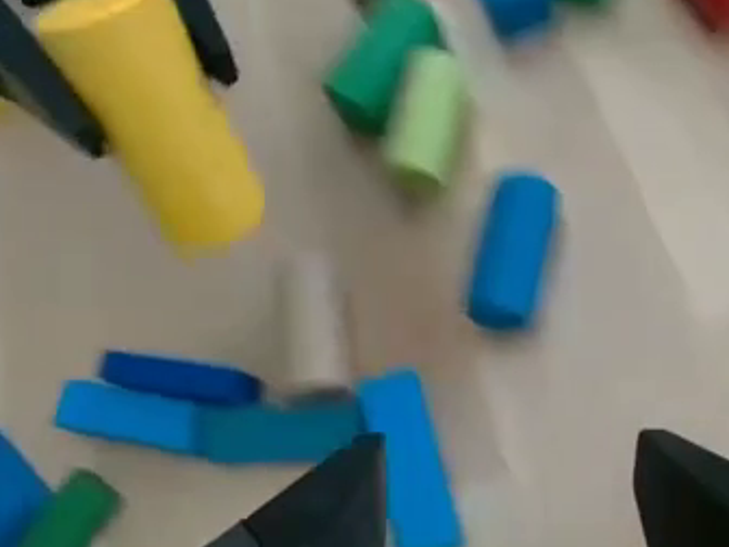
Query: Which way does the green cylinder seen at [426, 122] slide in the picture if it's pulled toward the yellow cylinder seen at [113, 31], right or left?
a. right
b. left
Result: b
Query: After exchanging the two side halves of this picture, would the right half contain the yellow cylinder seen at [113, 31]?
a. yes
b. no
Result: a
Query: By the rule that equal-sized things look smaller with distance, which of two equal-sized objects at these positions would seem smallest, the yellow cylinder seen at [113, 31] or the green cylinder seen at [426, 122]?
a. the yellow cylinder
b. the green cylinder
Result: b
